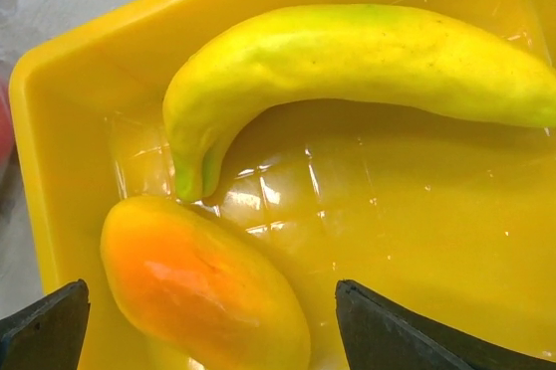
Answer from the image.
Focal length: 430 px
(1) Could a parallel gripper set to 0.025m close around the orange mango at pixel (201, 292)?
A) No
B) Yes
Solution: A)
(2) what is distance between the orange mango at pixel (201, 292) and the yellow banana at pixel (363, 52)
A) 0.057m
B) 0.107m
Solution: B)
(3) How long do you think the orange mango at pixel (201, 292) is?
A) 0.061m
B) 0.346m
C) 0.194m
D) 0.109m
Solution: D)
(4) Of the two, the orange mango at pixel (201, 292) and the yellow banana at pixel (363, 52), which is closest to the camera?
A) the orange mango
B) the yellow banana
Solution: B)
